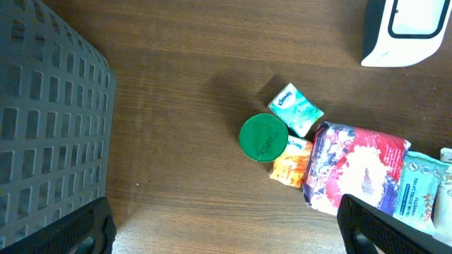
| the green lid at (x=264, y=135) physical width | 0.064 m |
